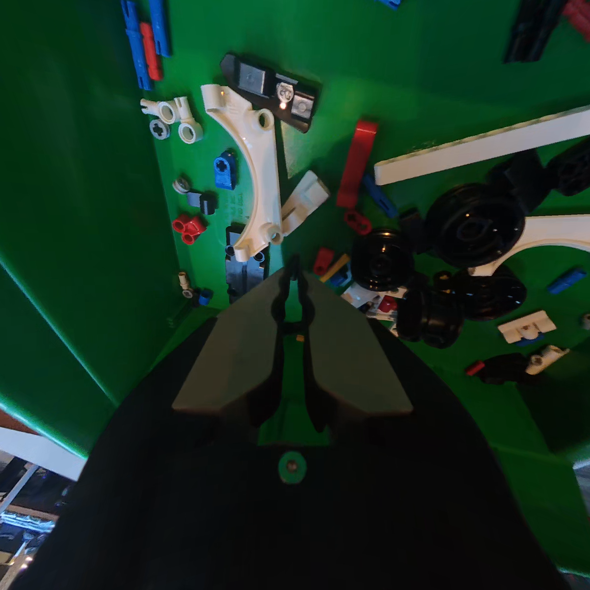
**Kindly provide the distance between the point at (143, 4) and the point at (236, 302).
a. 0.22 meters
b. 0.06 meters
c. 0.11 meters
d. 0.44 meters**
c

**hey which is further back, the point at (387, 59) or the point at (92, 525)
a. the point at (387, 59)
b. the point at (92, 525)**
a

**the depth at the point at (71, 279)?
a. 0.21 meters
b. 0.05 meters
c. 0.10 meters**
c

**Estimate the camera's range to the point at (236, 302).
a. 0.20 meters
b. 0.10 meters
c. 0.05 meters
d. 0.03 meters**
b

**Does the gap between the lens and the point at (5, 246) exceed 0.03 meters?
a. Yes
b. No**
a

